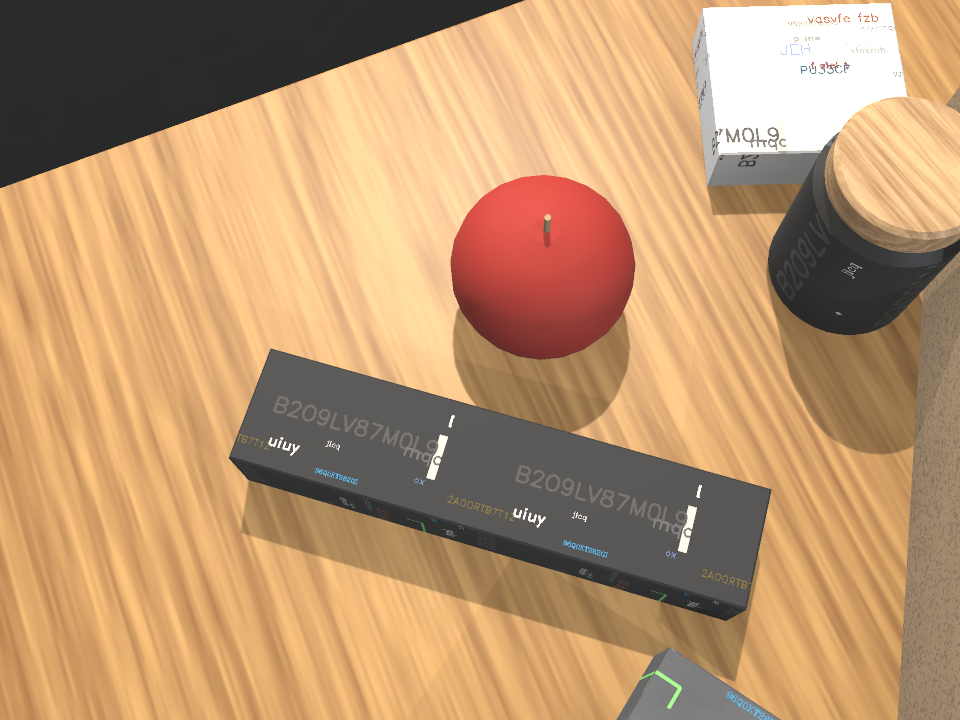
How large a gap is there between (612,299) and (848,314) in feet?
0.332

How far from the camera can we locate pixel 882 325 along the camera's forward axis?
46.1 cm

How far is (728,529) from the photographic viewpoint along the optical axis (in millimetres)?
405

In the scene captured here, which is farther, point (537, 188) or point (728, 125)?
point (728, 125)

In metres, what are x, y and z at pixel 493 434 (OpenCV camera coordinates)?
(0.005, 0.028, 0.418)

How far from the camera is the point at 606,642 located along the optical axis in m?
0.428

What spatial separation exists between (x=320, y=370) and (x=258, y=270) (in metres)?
0.079

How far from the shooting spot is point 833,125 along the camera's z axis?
47.2 centimetres

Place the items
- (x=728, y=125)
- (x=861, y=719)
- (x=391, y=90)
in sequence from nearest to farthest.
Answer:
(x=861, y=719) → (x=728, y=125) → (x=391, y=90)

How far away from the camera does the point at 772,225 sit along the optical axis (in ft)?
1.601

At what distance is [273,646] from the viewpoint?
42.9 cm

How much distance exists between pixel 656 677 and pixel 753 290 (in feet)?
0.591

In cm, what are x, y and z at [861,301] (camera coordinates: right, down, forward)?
(15.0, -2.3, 43.1)

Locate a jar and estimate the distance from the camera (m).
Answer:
(872, 218), 0.384 m

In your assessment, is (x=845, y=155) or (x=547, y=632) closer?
(x=845, y=155)

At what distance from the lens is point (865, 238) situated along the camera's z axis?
39.4 cm

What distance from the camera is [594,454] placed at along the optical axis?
415mm

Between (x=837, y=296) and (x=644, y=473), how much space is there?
0.107 meters
